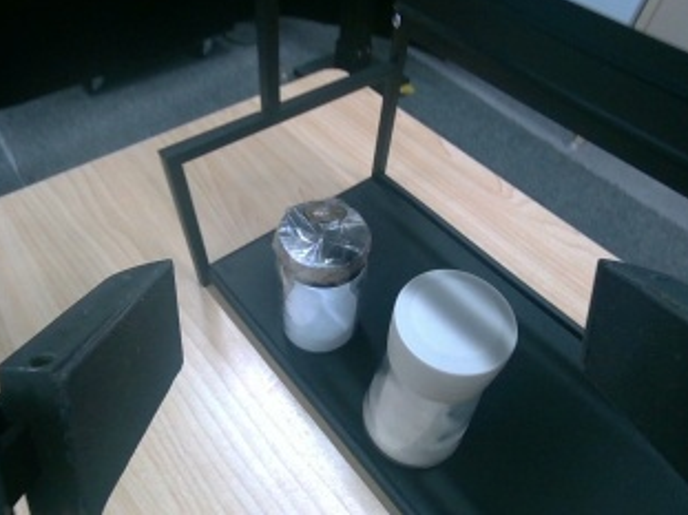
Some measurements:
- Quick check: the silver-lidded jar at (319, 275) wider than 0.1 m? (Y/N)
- N.
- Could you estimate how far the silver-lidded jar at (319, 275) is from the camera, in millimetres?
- Approximately 340 mm.
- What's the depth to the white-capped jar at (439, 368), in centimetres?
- Approximately 24.1 cm.
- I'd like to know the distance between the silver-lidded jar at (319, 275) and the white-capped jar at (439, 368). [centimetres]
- Approximately 12.5 cm.
